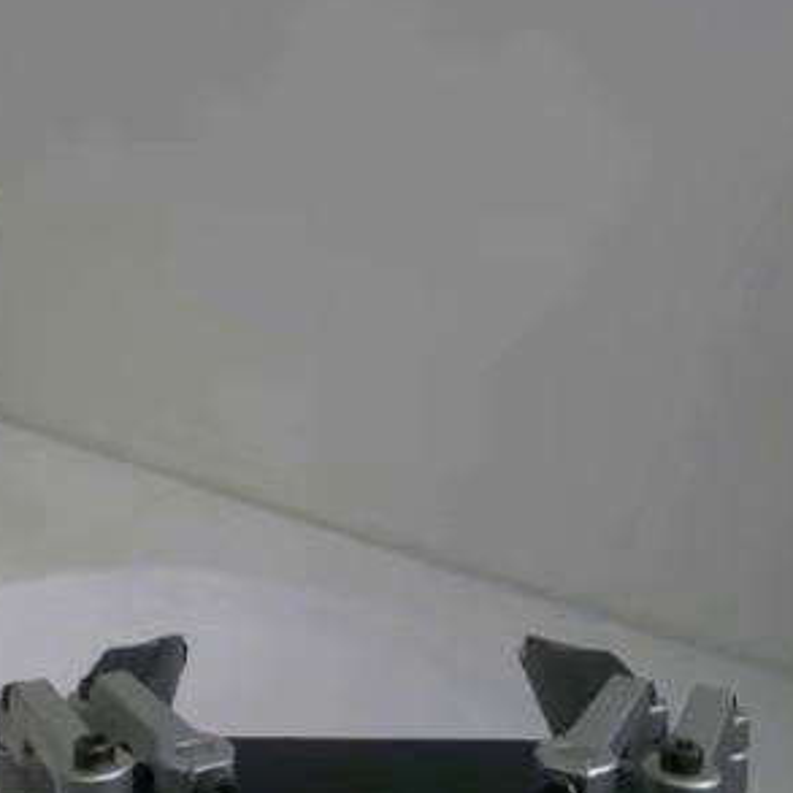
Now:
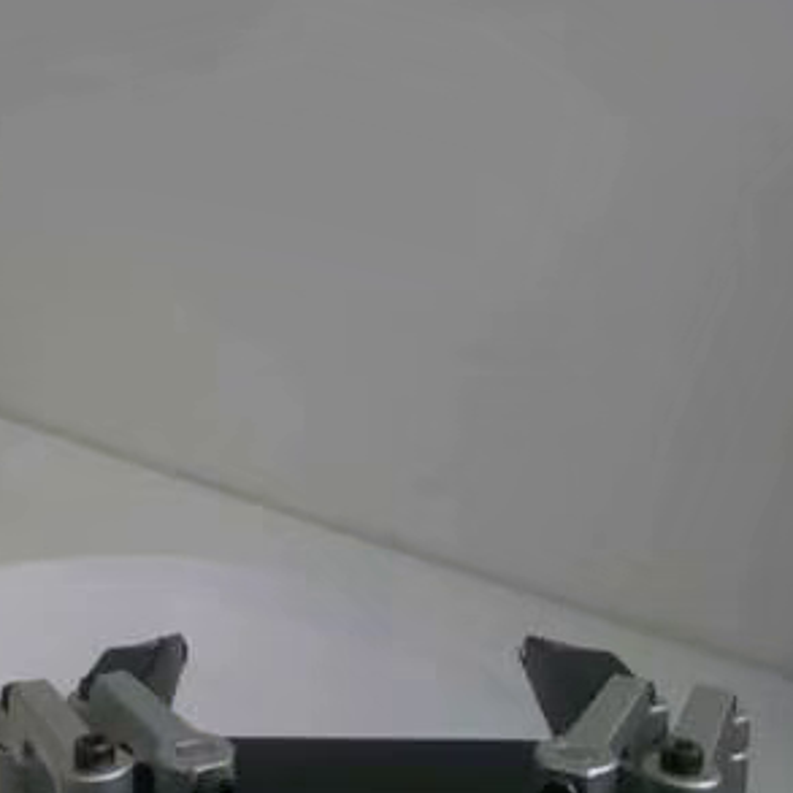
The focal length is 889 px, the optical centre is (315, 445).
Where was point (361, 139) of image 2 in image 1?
[378, 147]
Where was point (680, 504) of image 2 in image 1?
[703, 510]
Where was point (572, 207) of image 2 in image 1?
[591, 212]
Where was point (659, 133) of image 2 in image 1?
[678, 138]
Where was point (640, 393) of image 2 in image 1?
[661, 399]
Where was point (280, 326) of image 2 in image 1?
[298, 334]
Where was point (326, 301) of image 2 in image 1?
[344, 310]
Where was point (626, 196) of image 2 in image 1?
[646, 201]
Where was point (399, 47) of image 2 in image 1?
[415, 54]
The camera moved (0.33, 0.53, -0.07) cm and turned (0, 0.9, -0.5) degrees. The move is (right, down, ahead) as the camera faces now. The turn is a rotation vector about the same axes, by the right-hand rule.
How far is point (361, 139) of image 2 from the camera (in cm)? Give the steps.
In image 1: (378, 147)
Lens distortion: small
Corrected for the turn = (378, 147) rotated by (0, -0.9, 0.5) degrees = (367, 148)
Parallax in y = 148 - 139 = 9 px, too small to triangulate
Depth ≈ 53.5 cm
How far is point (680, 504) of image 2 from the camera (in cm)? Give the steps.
In image 1: (703, 510)
Lens distortion: small
Corrected for the turn = (703, 510) rotated by (0, -0.9, 0.5) degrees = (686, 513)
Parallax in y = 513 - 504 = 9 px, too small to triangulate
Depth ≈ 53.6 cm
